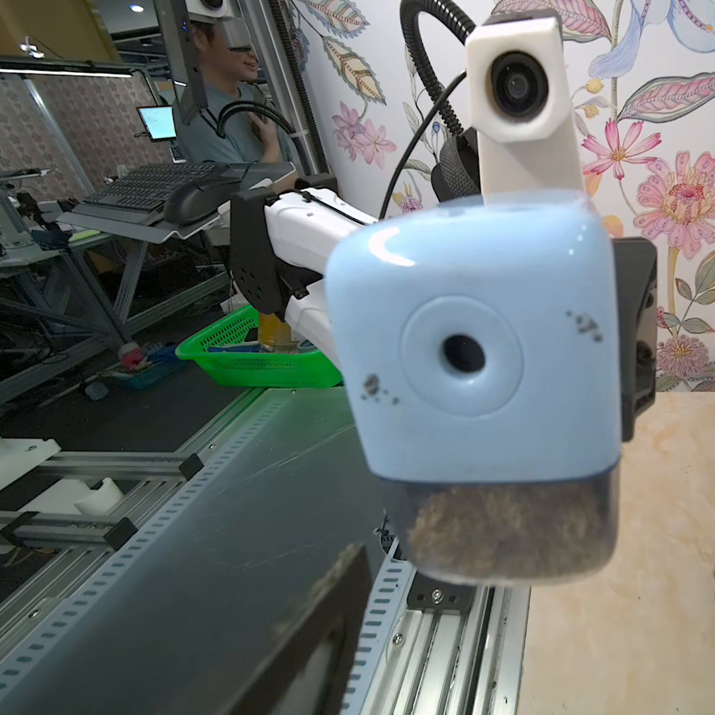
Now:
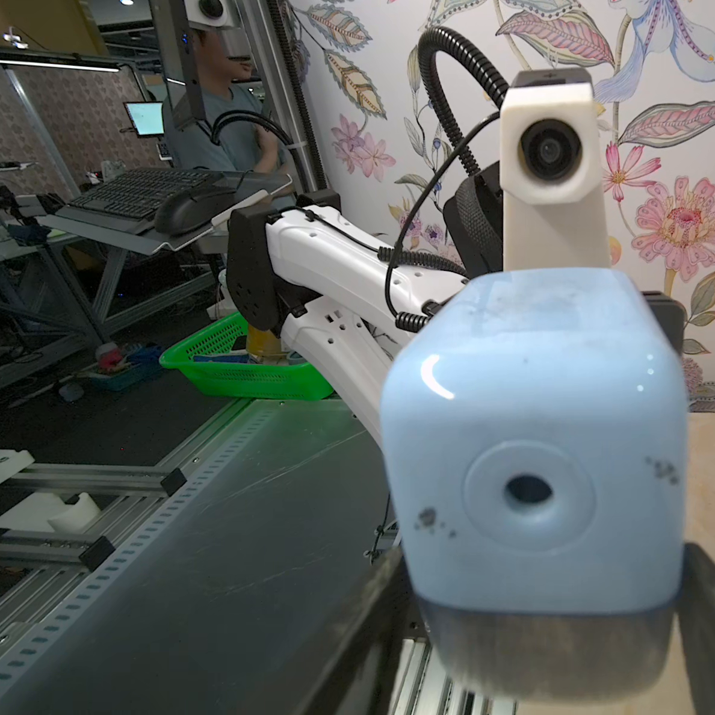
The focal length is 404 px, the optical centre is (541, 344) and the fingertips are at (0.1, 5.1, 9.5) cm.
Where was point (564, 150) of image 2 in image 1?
[531, 85]
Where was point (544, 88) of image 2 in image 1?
[510, 24]
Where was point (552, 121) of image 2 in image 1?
[517, 53]
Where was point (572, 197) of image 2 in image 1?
[540, 132]
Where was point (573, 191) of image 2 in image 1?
[542, 126]
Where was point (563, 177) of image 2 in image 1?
[532, 113]
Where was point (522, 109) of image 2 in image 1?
[486, 41]
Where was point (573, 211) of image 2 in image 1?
[545, 151]
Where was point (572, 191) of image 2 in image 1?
[541, 126]
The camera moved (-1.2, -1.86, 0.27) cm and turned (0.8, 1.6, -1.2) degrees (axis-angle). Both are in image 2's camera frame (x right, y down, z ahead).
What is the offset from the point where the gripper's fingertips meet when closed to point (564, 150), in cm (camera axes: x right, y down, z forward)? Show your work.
In image 1: (531, 85)
Lens distortion: small, but non-square pixels can throw off triangulation
Estimated depth ≈ 12.9 cm
Right of the camera ≈ 0.8 cm
Down from the camera ≈ -5.8 cm
From the fingertips = (right, down, depth) − fingertips = (0.8, -5.8, 12.9) − (0.1, 5.1, 9.5) = (0.7, -10.9, 3.4) cm
Between the fingers? no
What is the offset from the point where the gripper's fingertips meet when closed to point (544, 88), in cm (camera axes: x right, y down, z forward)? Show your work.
In image 1: (510, 24)
Lens distortion: small
Corrected for the turn = (510, 24) rotated by (-0.8, -1.6, 1.2) degrees = (506, 32)
Parallax in y = 32 − 88 = -56 px
Pixels from centre = 32 − 344 = -312 px
Depth = (focal length × move down − pixels from centre × move ahead) / parallax = (404 × (-1.86) − (-312) × 0.27) / (-56) = (-751.44 − (-84.24)) / (-56) = -667.2 / (-56) = 11.9 cm
Right of the camera ≈ 0.1 cm
Down from the camera ≈ -7.0 cm
From the fingertips = (right, down, depth) − fingertips = (0.1, -7.0, 11.9) − (0.1, 5.1, 9.5) = (0.0, -12.1, 2.4) cm
Between the fingers? no
